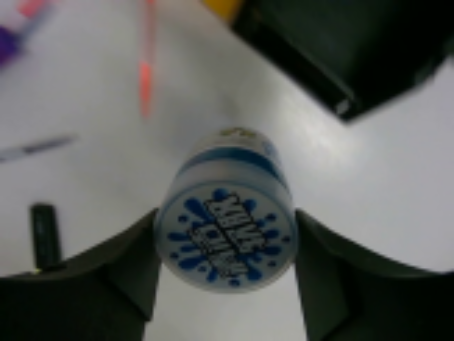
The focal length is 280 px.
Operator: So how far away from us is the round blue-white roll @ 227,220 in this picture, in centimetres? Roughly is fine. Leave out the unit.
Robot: 11
